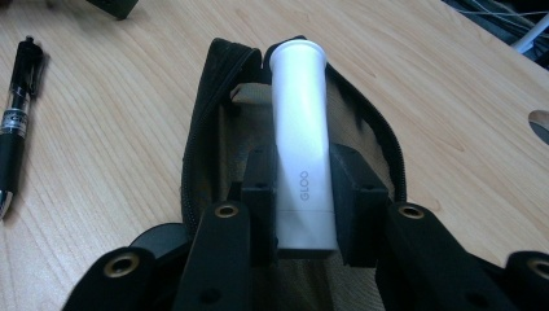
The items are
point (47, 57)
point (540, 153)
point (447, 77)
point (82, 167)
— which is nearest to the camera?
point (82, 167)

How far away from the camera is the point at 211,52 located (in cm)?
16.1

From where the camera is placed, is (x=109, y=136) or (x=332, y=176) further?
(x=109, y=136)

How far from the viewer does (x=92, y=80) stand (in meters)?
0.21

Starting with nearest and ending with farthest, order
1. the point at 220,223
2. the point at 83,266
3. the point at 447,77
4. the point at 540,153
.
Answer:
1. the point at 220,223
2. the point at 83,266
3. the point at 540,153
4. the point at 447,77

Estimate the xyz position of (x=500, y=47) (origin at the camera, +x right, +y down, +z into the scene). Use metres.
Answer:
(0.261, -0.124, 0.321)

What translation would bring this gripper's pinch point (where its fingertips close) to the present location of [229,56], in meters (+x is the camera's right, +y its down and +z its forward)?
(-0.033, -0.060, 0.040)

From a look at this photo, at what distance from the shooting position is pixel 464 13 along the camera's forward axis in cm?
152.2

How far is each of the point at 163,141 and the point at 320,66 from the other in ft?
0.40

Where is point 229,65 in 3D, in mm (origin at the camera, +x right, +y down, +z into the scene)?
(-22, -45, 142)

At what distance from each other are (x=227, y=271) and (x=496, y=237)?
0.22m

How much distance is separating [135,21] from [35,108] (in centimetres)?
11.4

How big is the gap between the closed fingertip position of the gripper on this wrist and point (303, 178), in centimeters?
1.7

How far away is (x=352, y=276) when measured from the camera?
16.7 cm

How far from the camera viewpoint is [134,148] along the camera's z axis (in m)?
0.19

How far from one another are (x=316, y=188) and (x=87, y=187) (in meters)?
0.15

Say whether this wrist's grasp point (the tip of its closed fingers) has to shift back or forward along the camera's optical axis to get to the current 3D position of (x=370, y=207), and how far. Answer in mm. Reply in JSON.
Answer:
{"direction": "back", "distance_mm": 38}

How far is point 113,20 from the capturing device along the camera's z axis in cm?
25.1

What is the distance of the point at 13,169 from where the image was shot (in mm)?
164

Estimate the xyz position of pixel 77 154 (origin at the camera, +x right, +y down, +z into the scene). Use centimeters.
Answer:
(-12.8, 0.0, 18.1)

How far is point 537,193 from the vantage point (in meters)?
0.22

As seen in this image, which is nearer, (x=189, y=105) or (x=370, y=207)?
(x=370, y=207)

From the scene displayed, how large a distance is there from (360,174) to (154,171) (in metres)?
0.14

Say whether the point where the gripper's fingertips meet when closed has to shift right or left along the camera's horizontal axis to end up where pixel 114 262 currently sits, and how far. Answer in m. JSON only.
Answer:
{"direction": "left", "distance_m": 0.042}

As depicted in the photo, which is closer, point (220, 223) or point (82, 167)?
point (220, 223)

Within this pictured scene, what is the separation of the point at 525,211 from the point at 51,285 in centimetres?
31.1

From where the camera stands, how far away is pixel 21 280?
5.63 inches
